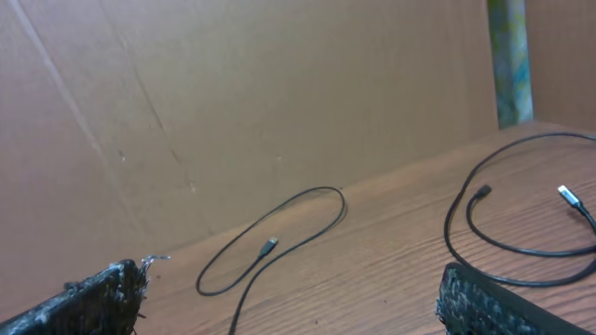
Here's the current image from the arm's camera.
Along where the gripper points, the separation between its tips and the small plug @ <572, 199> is 23.9 cm.
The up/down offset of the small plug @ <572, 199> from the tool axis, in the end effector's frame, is 11.3 cm down.
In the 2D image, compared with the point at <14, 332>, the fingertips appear higher.
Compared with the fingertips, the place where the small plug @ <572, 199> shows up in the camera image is higher.
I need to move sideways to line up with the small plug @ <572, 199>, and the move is 32.8 cm right.
